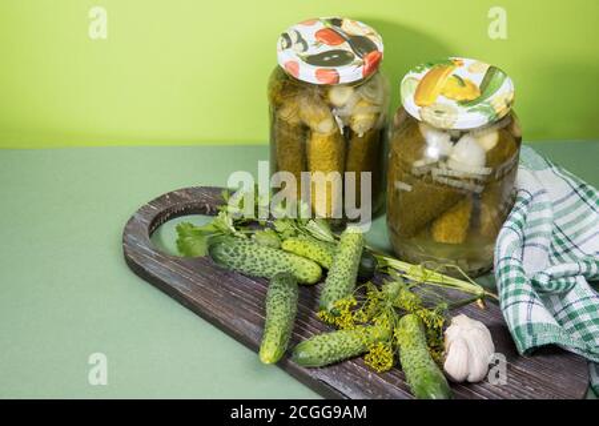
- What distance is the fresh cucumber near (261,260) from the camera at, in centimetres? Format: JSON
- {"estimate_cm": 110.4}
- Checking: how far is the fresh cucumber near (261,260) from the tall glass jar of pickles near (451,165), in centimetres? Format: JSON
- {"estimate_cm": 17.1}
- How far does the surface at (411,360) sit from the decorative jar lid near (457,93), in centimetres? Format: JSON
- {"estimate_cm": 21.2}
